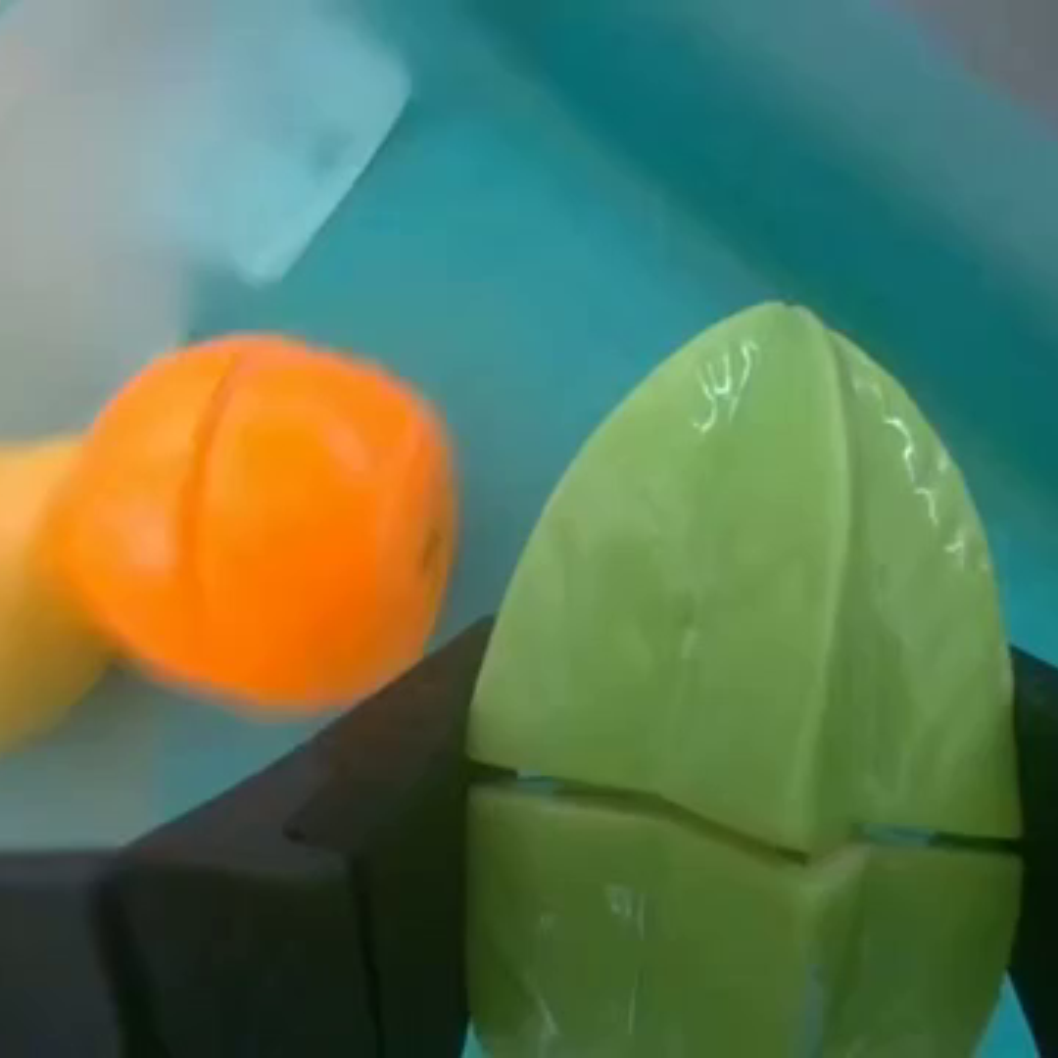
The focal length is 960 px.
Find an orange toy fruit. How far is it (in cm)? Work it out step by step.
Position in the image: (254, 527)
Opposite edges: (80, 457), (445, 579)
Size in the image = √((445 - 80)² + (579 - 457)²) = 385 px
True size ≈ 5.1 cm
Depth = focal length × true size / size in the image = 960 × 5.1 / 385 = 12.7 cm
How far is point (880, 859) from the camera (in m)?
0.08
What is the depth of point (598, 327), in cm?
18.3
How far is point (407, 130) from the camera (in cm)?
18.7
